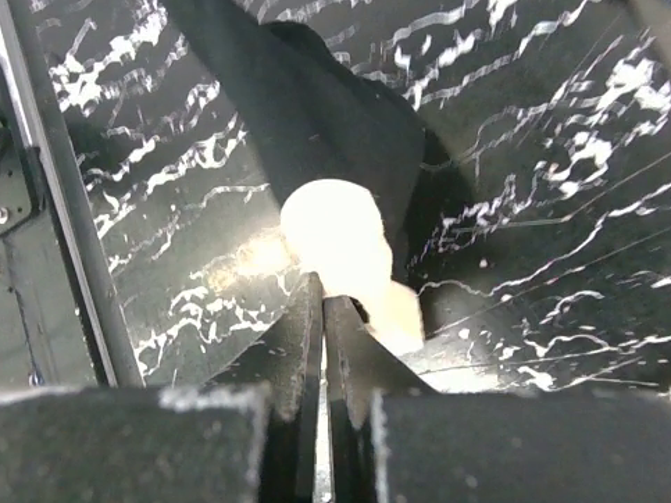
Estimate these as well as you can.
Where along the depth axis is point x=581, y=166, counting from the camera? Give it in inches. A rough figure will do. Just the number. 14
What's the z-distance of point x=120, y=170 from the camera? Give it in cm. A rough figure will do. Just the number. 48
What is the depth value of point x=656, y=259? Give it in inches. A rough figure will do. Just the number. 13
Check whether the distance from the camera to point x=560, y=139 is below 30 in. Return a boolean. true
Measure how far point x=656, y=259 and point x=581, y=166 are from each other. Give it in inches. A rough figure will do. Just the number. 3
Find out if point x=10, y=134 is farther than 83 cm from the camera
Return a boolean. false
